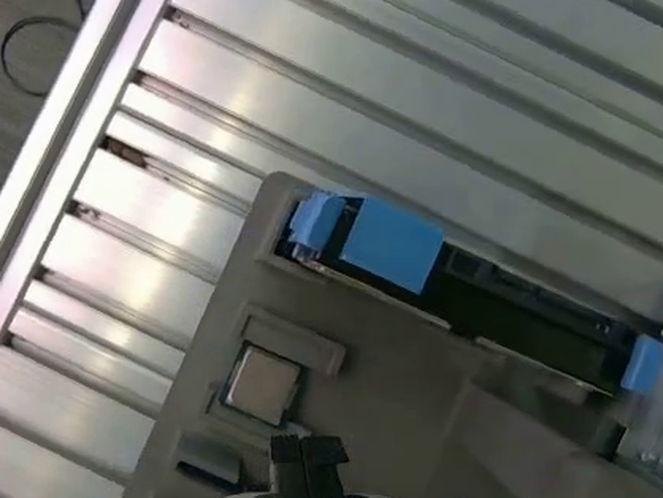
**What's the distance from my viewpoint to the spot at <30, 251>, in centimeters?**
about 32.7 cm

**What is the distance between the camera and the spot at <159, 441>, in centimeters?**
about 32.8 cm

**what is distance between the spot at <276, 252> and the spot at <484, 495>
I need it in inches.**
about 6.8 in

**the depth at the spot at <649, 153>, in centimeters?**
about 36.9 cm

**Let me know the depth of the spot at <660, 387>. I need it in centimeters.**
about 36.0 cm

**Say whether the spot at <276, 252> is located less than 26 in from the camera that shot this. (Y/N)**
Y

